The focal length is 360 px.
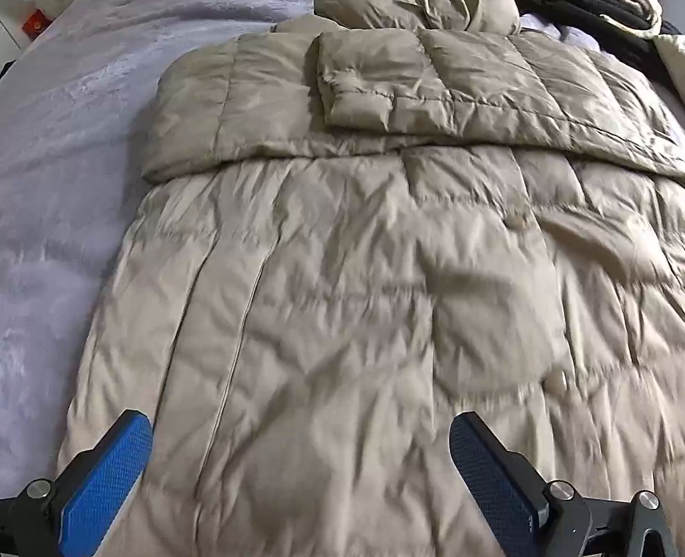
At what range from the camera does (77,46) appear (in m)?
0.46

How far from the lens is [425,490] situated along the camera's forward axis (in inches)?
4.85

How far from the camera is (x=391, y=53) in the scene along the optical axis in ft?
0.85

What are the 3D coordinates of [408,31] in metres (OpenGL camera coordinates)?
(0.070, 0.234, -0.277)

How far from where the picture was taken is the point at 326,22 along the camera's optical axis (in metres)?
0.30

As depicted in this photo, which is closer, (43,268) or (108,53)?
(43,268)

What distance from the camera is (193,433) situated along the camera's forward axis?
5.62 inches

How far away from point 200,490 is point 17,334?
215 mm

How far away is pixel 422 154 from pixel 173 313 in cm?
18.1

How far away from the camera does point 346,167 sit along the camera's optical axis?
216 millimetres

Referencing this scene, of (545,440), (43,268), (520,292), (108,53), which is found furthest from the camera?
(108,53)

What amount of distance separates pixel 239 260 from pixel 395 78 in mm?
189

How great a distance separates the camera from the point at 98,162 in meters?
0.28

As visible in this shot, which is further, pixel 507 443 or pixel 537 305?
pixel 537 305

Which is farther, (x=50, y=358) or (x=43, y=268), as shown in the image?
(x=43, y=268)

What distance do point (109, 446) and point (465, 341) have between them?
0.15m

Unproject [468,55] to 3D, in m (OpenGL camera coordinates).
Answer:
(0.118, 0.197, -0.259)

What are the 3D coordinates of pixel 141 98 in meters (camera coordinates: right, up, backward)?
(-0.220, 0.214, -0.324)

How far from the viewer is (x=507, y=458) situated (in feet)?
0.24

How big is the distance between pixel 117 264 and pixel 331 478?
0.17 metres

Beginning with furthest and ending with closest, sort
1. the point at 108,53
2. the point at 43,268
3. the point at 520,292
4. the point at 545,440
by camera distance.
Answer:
the point at 108,53 → the point at 43,268 → the point at 520,292 → the point at 545,440

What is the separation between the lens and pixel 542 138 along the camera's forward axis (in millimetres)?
226

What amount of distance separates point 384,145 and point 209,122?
13.3cm
